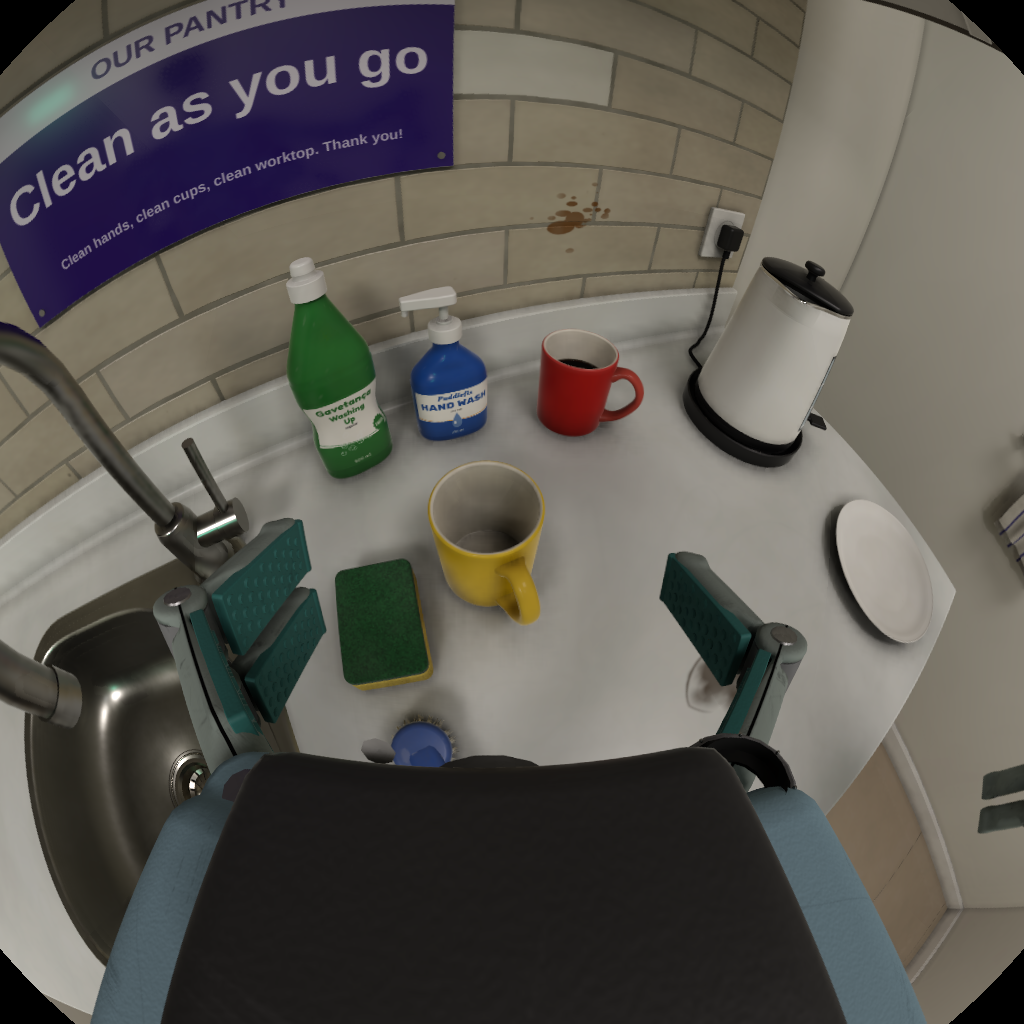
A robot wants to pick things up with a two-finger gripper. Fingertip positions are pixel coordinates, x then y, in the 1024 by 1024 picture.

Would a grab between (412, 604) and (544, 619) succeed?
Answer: No

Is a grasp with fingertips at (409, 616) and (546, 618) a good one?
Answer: No

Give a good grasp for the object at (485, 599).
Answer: [[423, 542], [548, 550]]

